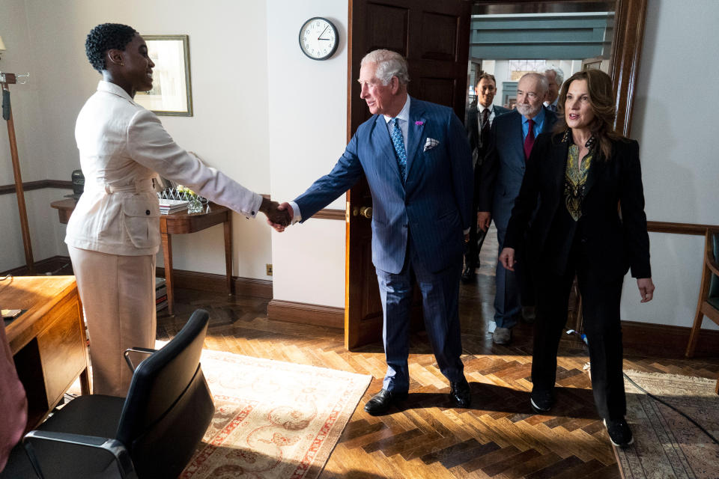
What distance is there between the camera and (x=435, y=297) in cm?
263

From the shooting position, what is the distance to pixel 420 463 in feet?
7.72

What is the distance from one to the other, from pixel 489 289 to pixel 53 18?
14.7 feet

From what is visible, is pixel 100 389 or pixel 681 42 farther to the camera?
pixel 681 42

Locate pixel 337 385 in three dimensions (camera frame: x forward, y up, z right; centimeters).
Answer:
(300, -83, -13)

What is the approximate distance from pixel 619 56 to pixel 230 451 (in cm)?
315

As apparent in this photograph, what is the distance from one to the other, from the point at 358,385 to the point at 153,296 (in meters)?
1.31

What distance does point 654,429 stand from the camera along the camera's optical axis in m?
2.64

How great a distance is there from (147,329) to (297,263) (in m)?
1.73

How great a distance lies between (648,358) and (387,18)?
272cm

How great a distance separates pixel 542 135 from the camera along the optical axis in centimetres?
248

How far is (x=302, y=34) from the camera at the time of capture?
3.47 metres

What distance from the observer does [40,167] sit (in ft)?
15.7

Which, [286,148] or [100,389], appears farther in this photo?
[286,148]

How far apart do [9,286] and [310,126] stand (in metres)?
2.05

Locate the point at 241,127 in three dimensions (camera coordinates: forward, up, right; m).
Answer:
(4.21, 0.90, -0.95)

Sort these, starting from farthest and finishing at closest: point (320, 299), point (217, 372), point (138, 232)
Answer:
point (320, 299), point (217, 372), point (138, 232)

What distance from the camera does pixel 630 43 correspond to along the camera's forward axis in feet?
10.4

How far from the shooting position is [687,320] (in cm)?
349

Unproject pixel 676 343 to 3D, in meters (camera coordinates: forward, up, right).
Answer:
(3.52, -0.70, 2.13)

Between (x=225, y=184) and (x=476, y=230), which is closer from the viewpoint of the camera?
(x=225, y=184)

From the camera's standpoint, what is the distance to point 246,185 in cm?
431

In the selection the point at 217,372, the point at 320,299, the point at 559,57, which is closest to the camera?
the point at 217,372
